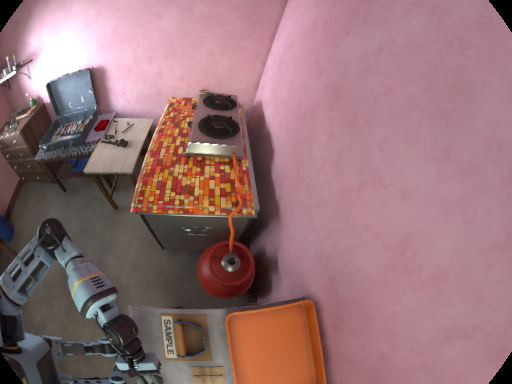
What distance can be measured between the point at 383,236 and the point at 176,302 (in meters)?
1.307

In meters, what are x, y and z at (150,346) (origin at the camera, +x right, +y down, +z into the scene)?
(-0.316, 0.463, 0.337)

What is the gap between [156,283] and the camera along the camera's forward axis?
42.18 inches

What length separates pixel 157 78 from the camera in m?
1.054

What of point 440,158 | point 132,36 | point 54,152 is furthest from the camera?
point 54,152

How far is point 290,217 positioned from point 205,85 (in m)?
1.167

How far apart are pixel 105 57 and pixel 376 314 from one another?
6.423 ft

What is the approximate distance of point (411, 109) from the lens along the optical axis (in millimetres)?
237

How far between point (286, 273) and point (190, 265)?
0.818m

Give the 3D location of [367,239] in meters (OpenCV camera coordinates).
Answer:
(0.259, 0.110, 0.357)

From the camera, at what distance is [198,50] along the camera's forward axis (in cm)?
95.2

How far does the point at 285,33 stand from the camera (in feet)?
2.552

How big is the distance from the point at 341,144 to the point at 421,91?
0.888 ft

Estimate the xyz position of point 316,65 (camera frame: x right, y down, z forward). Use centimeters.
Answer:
(22.7, -47.5, 54.1)

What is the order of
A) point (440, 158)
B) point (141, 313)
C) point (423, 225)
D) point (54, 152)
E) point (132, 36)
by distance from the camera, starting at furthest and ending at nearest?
point (54, 152) > point (132, 36) > point (141, 313) > point (423, 225) > point (440, 158)

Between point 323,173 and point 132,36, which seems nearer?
point 323,173

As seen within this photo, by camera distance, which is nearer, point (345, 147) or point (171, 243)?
point (345, 147)

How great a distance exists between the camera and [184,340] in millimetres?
367

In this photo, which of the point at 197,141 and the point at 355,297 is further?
the point at 197,141

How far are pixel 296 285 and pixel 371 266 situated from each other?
0.389 m

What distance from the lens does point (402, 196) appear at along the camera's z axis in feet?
0.902

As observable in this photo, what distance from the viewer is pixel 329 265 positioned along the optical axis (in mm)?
479

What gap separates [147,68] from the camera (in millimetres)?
960
